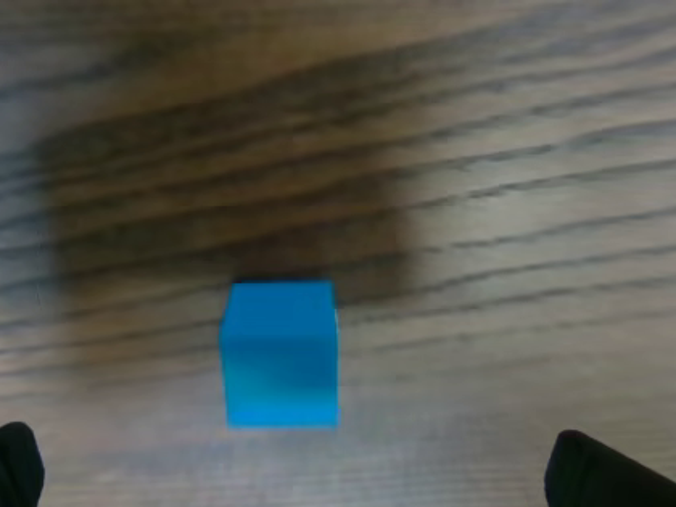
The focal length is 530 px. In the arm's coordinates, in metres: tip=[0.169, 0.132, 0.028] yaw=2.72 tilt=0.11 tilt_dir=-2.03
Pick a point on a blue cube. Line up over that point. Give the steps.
Blue cube: pixel (280, 338)
Where the gripper would land: (293, 394)
Offset right in the picture ≈ -0.003 m
Offset up in the picture ≈ 0.014 m
Picture right, in the arm's axes = (cos(yaw), sin(yaw)) = (cos(2.72), sin(2.72)) = (-0.912, 0.409)
Picture up, in the arm's axes = (-sin(yaw), cos(yaw)) = (-0.409, -0.912)
Move = offset right × picture right + offset up × picture up = -0.003 × (-0.912, 0.409) + 0.014 × (-0.409, -0.912) = (-0.003, -0.014) m
New position = tip + move = (0.169, 0.132) + (-0.003, -0.014) = (0.166, 0.118) m
Length of the move = √((-0.003)² + (-0.014)²) = 0.014 m
Lined up already (within 0.02 m)? 0.014 < 0.02, so yes
